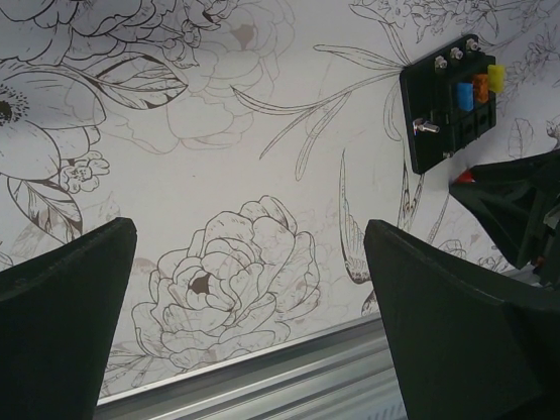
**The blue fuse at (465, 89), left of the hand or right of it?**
Right.

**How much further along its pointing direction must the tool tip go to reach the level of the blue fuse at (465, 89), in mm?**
130 millimeters.

